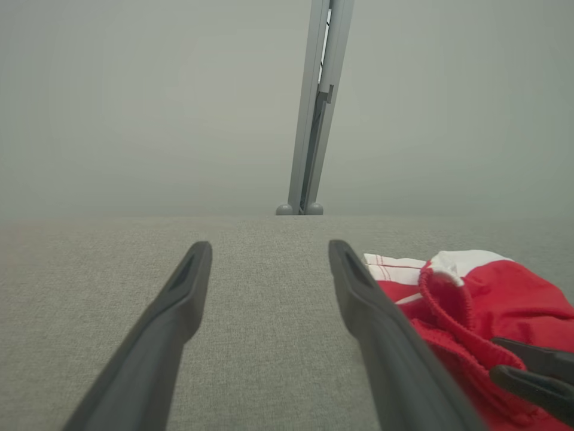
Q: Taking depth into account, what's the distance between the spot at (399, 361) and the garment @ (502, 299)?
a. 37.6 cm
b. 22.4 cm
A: b
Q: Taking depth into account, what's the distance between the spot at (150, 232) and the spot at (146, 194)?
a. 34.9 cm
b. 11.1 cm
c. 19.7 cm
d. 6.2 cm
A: a
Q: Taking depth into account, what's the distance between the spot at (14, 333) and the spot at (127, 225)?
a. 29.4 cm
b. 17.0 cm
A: b
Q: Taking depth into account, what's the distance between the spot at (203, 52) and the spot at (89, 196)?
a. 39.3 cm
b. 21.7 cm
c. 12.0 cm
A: a
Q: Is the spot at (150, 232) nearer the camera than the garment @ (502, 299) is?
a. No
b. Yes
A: a
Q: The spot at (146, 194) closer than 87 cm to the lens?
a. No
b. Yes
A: b
